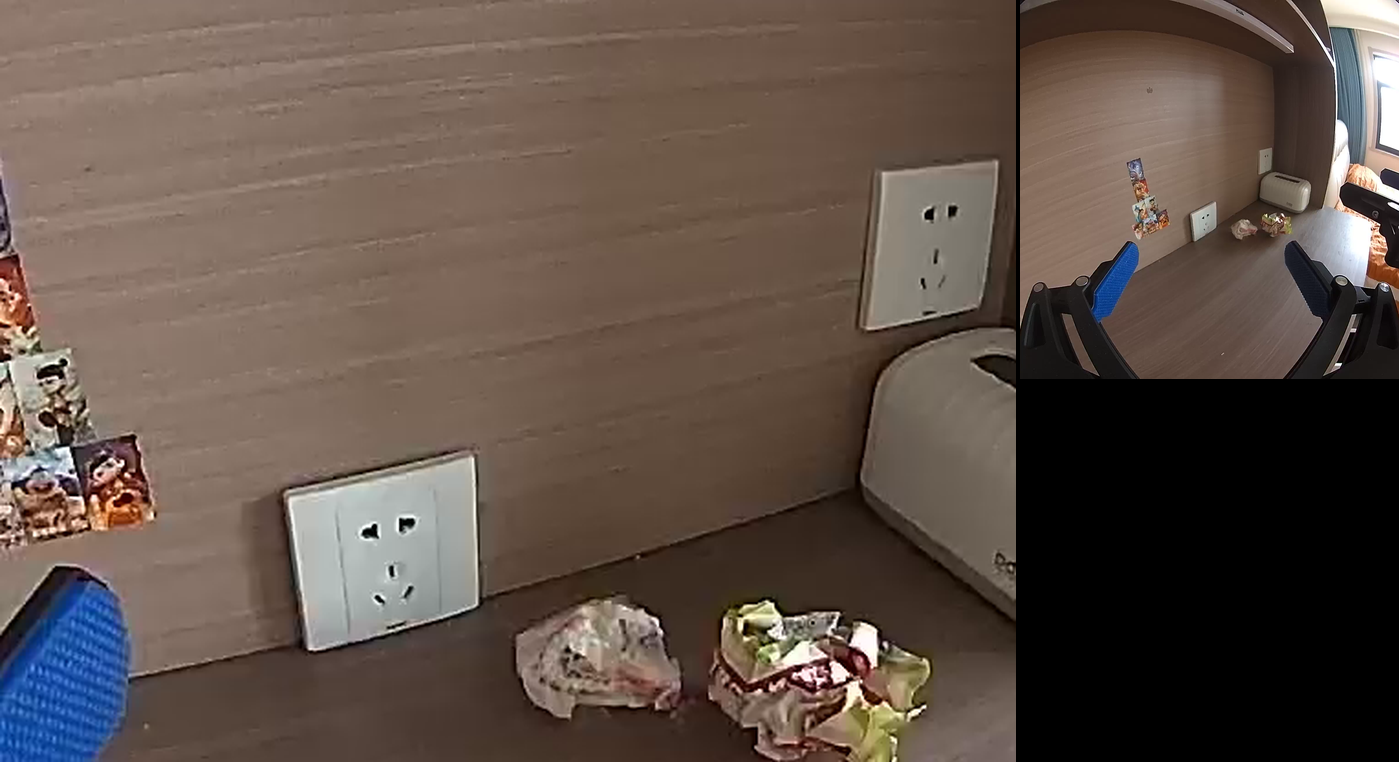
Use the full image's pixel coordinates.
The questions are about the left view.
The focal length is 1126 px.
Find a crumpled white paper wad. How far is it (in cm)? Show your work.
Pixel: (597, 656)
Edges: (512, 663), (670, 652)
Span in the image = √((670 - 512)² + (663 - 652)²) = 158 px
Physical span ≈ 6.4 cm
Distance from the camera = focal length × physical span / span in the image = 1126 × 6.4 / 158 = 45.6 cm
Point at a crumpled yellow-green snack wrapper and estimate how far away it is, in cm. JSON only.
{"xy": [813, 684], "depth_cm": 39.6}
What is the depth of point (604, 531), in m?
0.54
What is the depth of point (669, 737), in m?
0.43
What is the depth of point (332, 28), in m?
0.40
